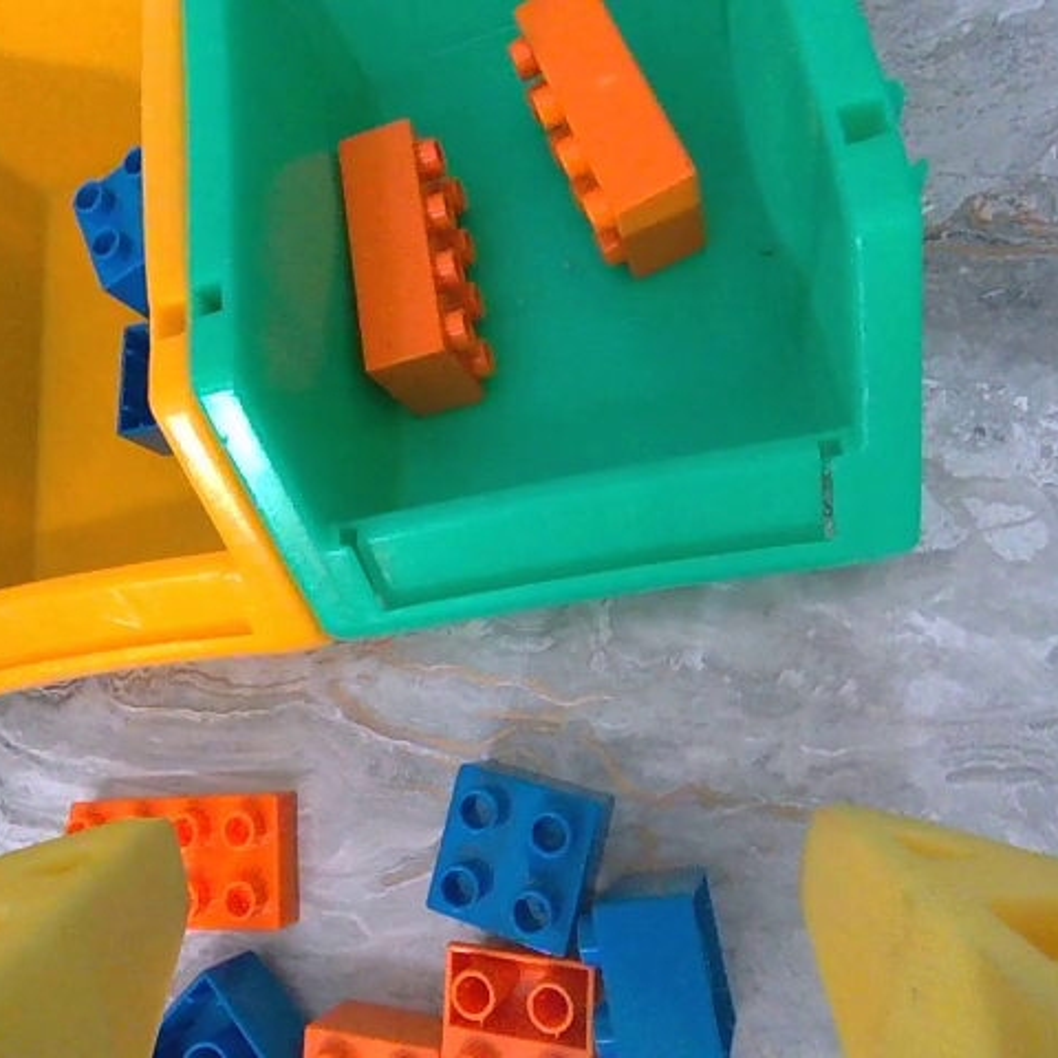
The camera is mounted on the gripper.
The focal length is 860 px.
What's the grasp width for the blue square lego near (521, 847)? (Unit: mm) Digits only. 33
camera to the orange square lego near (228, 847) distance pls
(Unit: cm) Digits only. 20.6
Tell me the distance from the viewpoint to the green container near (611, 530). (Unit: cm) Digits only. 16.5
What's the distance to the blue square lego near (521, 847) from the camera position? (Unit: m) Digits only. 0.179
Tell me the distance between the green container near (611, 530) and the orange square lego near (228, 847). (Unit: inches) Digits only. 4.8
